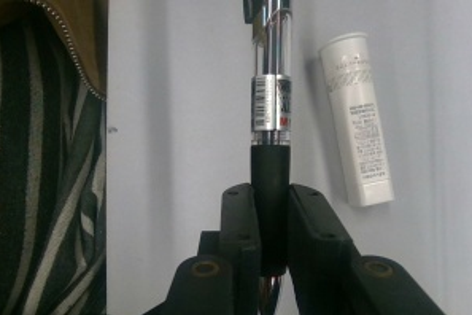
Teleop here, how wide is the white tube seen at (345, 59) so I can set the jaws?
2.2 cm.
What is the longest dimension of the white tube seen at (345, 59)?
8.7 cm.
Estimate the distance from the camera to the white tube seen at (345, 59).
17.5 cm.
